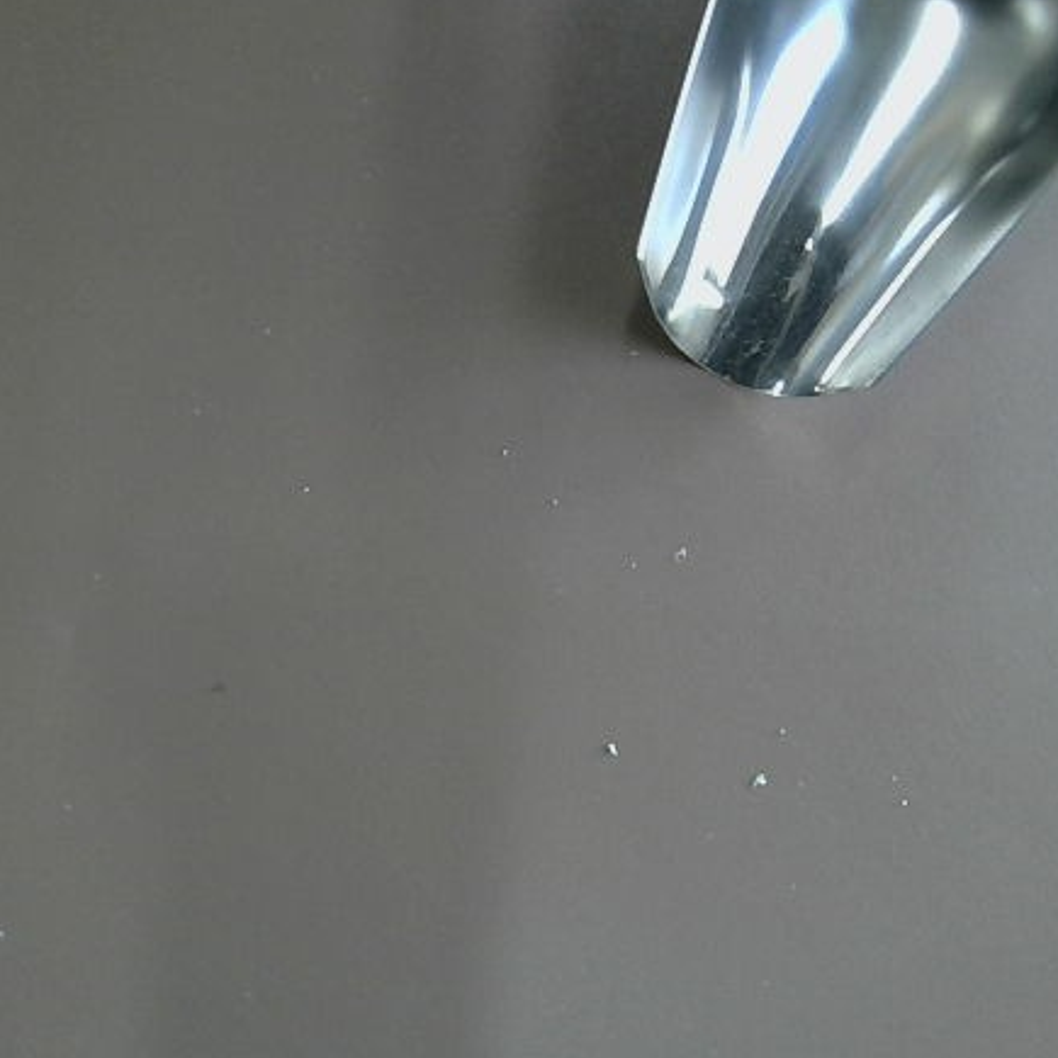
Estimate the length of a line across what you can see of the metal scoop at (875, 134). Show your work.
Physical size ≈ 8.8 cm
Edges: (689, 78), (1040, 184)
Apparent size = sqrt((1040 - 689)^2 + (184 - 78)^2) = 367 px
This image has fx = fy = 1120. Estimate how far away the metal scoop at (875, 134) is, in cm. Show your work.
Depth = focal length * physical size / apparent size = 1120 * 8.8 / 367 = 26.9 cm
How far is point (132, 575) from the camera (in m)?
0.30
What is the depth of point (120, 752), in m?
0.30
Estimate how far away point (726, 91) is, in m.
0.28
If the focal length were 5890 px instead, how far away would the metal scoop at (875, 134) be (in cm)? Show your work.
Depth = focal length * physical size / apparent size = 5890 * 8.8 / 367 = 141.2 cm
